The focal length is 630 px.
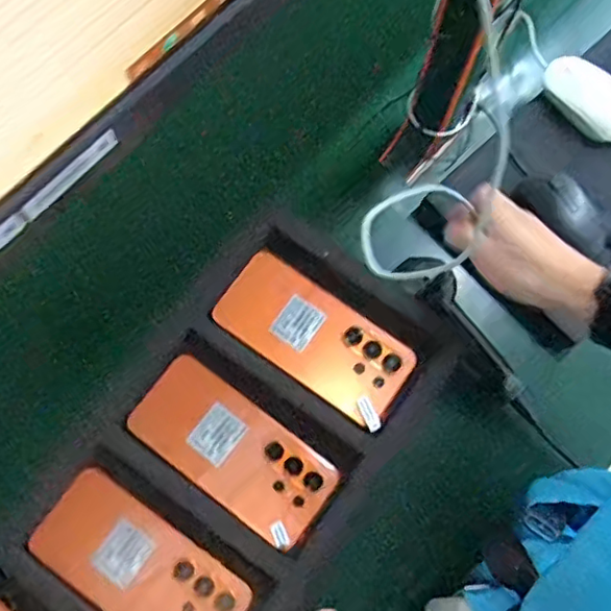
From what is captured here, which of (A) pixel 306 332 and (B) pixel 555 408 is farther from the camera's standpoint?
(B) pixel 555 408

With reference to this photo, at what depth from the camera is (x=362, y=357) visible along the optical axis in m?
0.538

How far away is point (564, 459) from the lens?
61.5 centimetres

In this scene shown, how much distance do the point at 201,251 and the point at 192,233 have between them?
0.018 meters

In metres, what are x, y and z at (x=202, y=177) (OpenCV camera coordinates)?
(-0.087, -0.109, 0.535)

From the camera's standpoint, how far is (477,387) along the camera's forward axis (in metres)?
0.619

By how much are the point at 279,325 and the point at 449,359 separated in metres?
0.185

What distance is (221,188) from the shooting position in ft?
1.773

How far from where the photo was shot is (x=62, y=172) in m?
0.217

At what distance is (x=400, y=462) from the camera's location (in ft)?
2.065

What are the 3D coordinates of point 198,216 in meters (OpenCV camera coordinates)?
(-0.091, -0.076, 0.534)

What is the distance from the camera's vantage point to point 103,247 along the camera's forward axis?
51.2 centimetres

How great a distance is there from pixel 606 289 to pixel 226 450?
1.025 feet

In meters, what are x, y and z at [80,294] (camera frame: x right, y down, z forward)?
(-0.182, -0.009, 0.509)

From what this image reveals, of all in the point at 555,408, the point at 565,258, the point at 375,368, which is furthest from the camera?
the point at 555,408

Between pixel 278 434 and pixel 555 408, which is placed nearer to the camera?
pixel 278 434

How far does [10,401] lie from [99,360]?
2.84 inches

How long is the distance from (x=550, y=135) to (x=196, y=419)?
505mm

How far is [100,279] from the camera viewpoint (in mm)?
513

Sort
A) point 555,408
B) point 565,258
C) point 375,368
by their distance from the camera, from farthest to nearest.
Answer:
1. point 555,408
2. point 375,368
3. point 565,258

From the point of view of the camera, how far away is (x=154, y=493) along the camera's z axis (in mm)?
502

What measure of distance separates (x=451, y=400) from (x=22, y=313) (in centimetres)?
39.9
